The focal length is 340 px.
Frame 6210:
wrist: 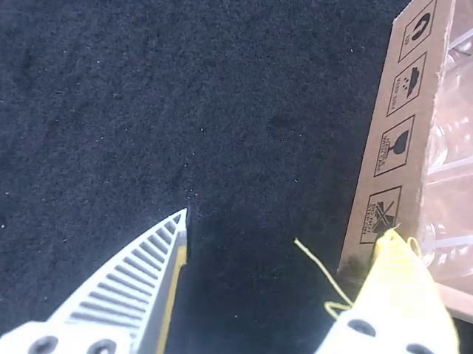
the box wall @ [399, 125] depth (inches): 6
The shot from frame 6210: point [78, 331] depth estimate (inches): 3
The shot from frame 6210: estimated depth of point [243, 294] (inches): 6
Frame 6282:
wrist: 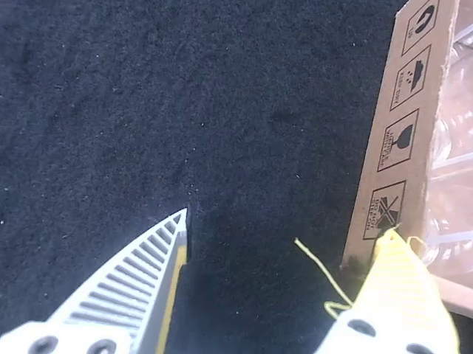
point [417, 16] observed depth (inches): 7
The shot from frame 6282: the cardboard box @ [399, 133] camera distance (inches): 6
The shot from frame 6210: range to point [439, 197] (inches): 7
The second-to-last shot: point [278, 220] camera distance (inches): 6
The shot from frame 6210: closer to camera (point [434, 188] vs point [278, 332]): point [278, 332]
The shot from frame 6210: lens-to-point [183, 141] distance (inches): 6
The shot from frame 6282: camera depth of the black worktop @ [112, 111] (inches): 6
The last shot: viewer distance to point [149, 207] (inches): 6
